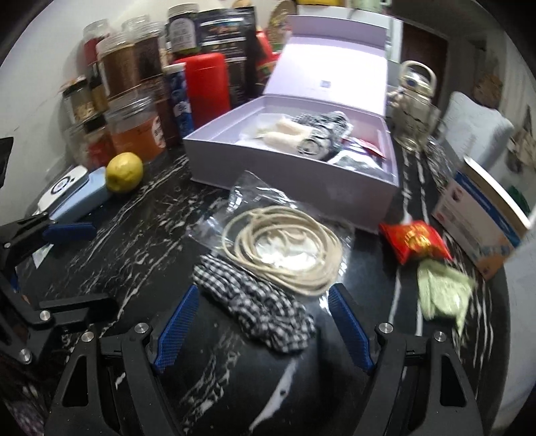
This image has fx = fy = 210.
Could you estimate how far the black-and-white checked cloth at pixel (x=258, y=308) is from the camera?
4.5 inches
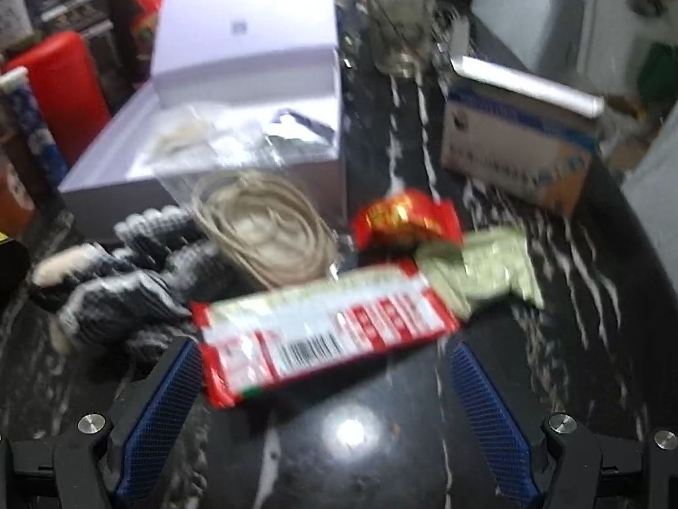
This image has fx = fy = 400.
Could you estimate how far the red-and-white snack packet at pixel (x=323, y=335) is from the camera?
7.6 inches
